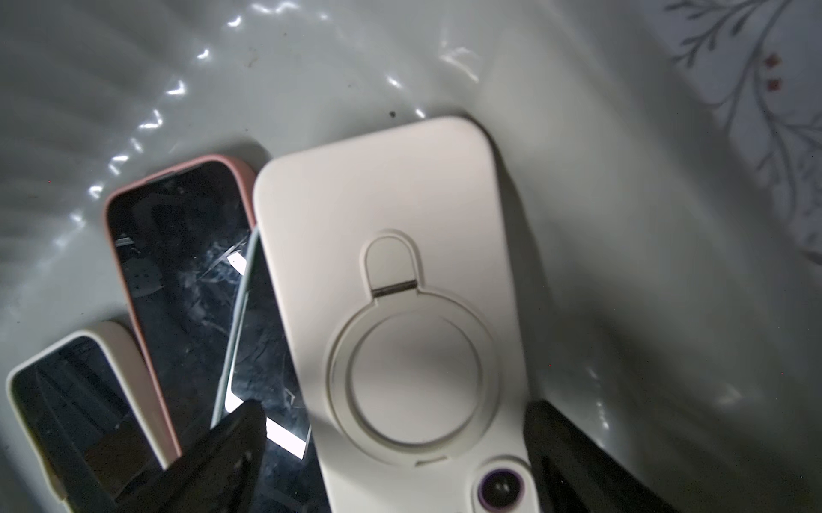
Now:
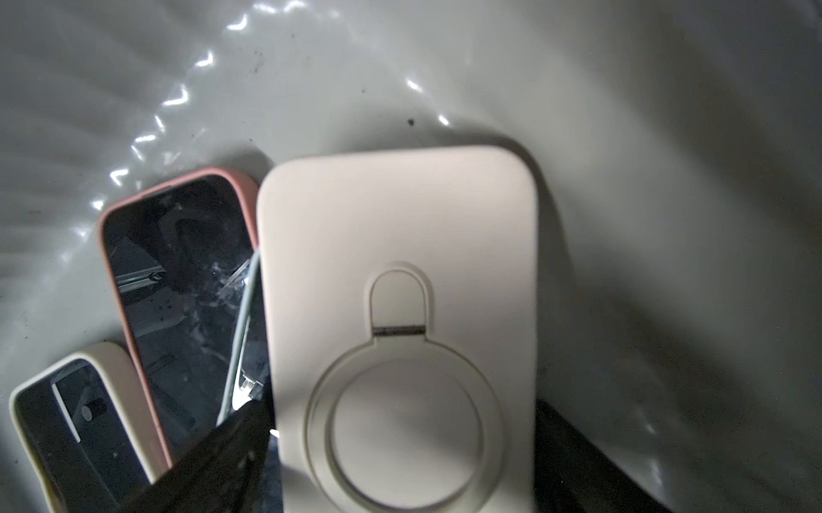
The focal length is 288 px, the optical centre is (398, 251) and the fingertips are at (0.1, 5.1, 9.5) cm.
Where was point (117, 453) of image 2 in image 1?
[120, 425]
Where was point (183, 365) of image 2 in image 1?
[184, 338]
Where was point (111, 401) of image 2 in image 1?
[115, 375]
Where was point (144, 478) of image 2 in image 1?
[148, 447]
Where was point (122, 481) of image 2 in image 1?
[125, 451]
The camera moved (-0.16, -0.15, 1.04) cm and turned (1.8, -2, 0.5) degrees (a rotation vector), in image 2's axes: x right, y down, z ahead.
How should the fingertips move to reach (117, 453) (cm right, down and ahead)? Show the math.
Match in image 1: (120, 425)
Lens distortion: small
With the camera's turn undone = (120, 425) rotated by (-1.8, 2, -0.5) degrees = (135, 434)
Parallax in y = 434 - 453 = -19 px
Pixels from centre = 434 - 251 = 183 px
Depth = (focal length · move down - pixels from centre · move ahead) / parallax = (288 · (-0.15) - 183 · 1.04) / (-19) = (-43.2 - 190.32) / (-19) = -233.52 / (-19) = 12.3 cm
Right of the camera ≈ -12.0 cm
Down from the camera ≈ 8.1 cm
From the fingertips = (right, down, depth) - fingertips = (-12.0, 8.1, 12.3) - (0.1, 5.1, 9.5) = (-12.1, 3.0, 2.8) cm
Between the fingers? no
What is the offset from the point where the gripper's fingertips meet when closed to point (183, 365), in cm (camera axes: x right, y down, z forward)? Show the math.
Match in image 1: (184, 338)
Lens distortion: small, but non-square pixels can throw off triangulation
Estimated depth ≈ 11.7 cm
Right of the camera ≈ -8.8 cm
Down from the camera ≈ 4.3 cm
From the fingertips = (right, down, depth) - fingertips = (-8.8, 4.3, 11.7) - (0.1, 5.1, 9.5) = (-8.9, -0.8, 2.2) cm
Between the fingers? no
